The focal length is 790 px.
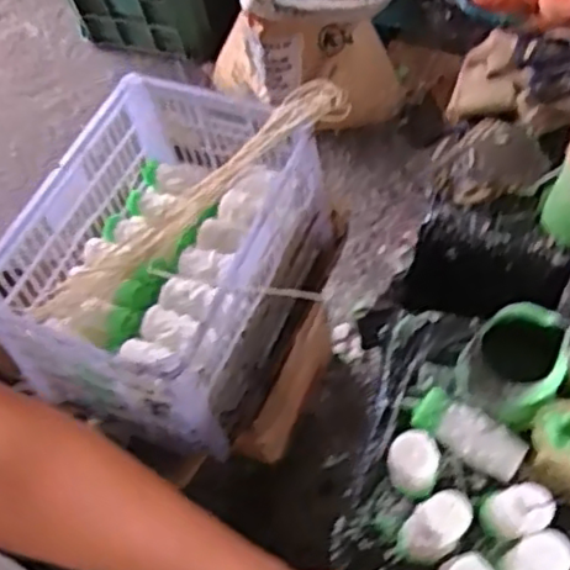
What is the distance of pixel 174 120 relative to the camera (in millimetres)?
1114

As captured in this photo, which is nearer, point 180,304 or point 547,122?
point 547,122

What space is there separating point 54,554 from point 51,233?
569mm

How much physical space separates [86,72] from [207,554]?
150.8 cm

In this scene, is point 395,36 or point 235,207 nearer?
point 235,207

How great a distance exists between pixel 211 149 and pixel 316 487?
26.28 inches

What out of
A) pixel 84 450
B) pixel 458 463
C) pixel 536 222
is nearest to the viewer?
pixel 84 450

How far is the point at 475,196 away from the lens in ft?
2.73

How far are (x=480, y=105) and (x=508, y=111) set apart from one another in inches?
1.28

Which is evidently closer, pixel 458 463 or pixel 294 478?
pixel 458 463

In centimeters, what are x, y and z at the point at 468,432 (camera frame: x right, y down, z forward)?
(16.9, 13.6, 72.0)

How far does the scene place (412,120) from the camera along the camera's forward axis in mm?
1657

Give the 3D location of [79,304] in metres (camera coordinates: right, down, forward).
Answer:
(-0.260, 0.024, 1.027)

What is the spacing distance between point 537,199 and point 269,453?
0.66m

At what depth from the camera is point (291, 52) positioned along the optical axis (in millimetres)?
1438

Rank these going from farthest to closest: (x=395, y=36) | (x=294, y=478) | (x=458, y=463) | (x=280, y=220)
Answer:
1. (x=395, y=36)
2. (x=294, y=478)
3. (x=280, y=220)
4. (x=458, y=463)

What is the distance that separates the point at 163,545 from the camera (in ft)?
1.67

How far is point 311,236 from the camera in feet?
3.61

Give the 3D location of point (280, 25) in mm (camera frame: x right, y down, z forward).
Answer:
(-6, -444, 1365)

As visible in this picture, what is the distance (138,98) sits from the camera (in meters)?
1.08

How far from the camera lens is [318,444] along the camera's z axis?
1450 millimetres

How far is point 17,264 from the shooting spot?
38.93 inches

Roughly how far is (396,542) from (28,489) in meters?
0.37
